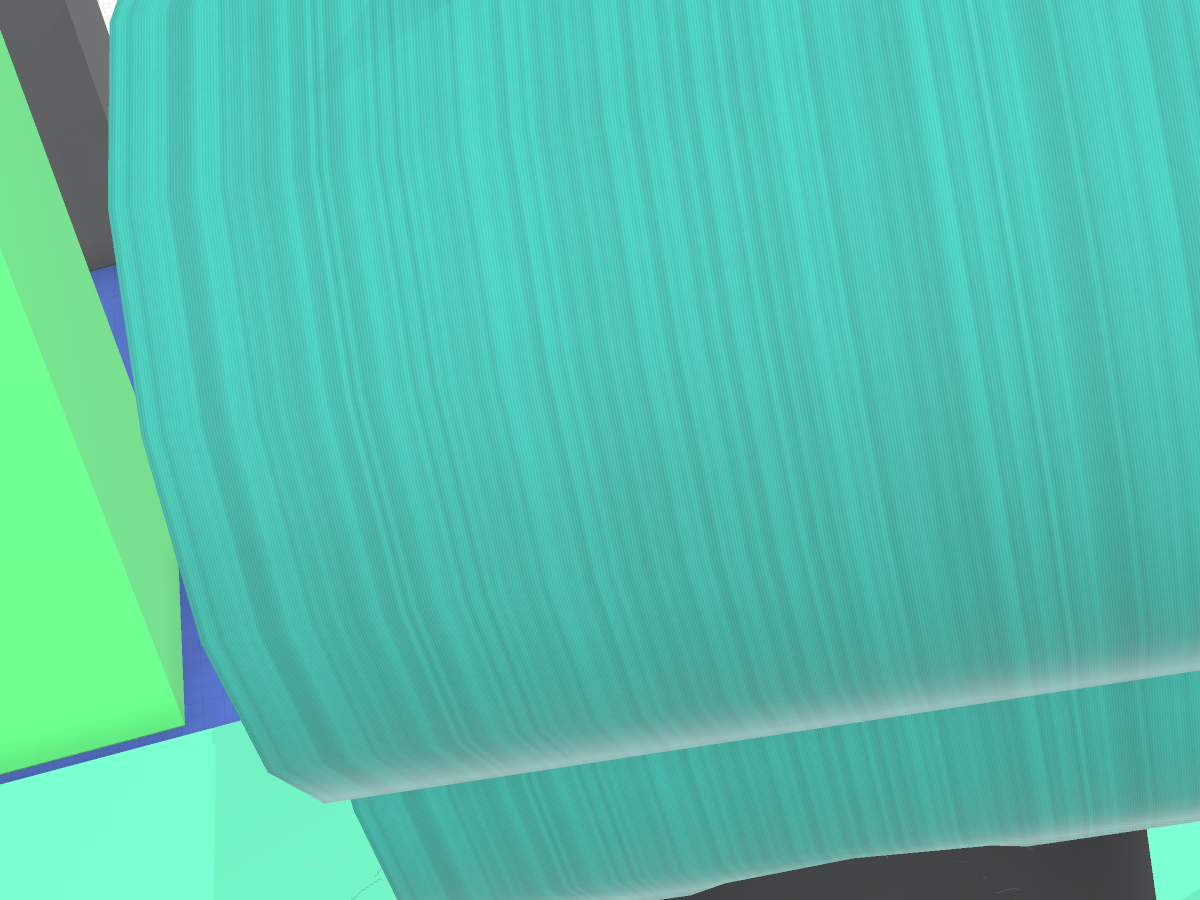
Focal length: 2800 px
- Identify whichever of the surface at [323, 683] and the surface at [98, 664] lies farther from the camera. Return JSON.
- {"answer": "surface at [98, 664]"}
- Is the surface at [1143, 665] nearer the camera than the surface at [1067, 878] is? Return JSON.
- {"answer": true}
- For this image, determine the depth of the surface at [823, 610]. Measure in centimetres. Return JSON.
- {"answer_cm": 28.1}
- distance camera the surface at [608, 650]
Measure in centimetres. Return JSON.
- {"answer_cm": 28.5}
